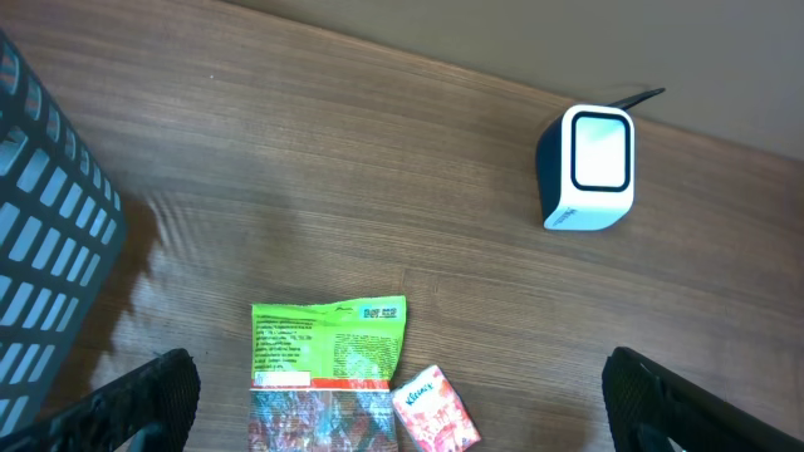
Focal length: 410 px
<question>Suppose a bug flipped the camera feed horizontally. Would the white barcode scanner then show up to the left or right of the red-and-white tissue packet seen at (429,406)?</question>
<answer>left</answer>
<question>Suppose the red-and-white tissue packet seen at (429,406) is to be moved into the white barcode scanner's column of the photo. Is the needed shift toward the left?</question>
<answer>no</answer>
